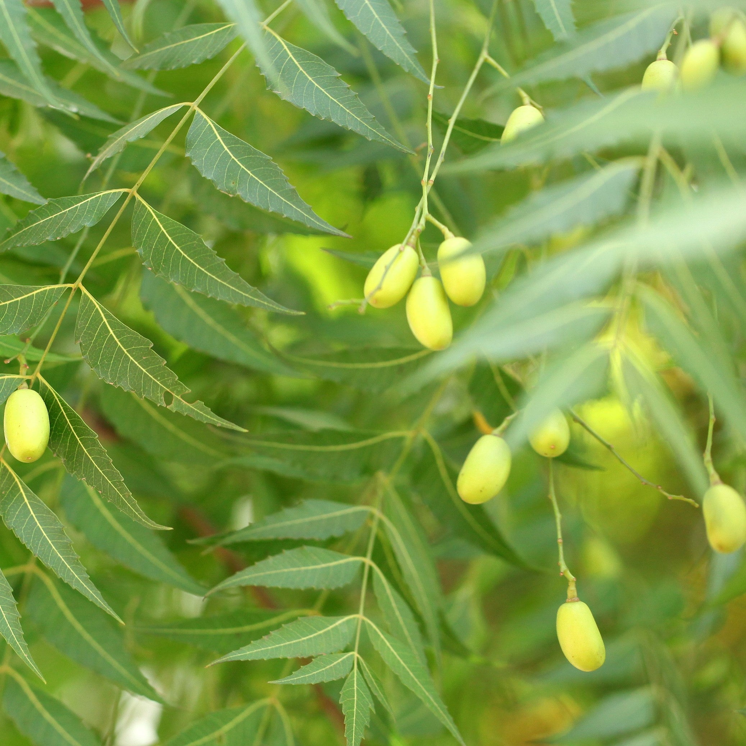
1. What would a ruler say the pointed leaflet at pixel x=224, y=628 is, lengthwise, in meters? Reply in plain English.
In real life, the pointed leaflet at pixel x=224, y=628 is about 0.049 m long.
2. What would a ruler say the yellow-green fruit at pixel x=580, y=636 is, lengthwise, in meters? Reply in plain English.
In real life, the yellow-green fruit at pixel x=580, y=636 is about 0.017 m long.
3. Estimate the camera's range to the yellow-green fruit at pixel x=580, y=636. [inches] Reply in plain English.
The yellow-green fruit at pixel x=580, y=636 sits 9.9 in from the camera.
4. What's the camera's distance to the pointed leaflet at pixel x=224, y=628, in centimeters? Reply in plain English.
Relative to the camera, the pointed leaflet at pixel x=224, y=628 sits at a depth of 30.0 cm.
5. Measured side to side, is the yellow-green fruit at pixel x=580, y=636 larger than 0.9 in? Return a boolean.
false
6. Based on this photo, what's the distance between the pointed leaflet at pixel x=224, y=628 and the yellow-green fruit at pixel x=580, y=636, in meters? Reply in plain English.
Between the pointed leaflet at pixel x=224, y=628 and the yellow-green fruit at pixel x=580, y=636, the distance is 0.102 m.
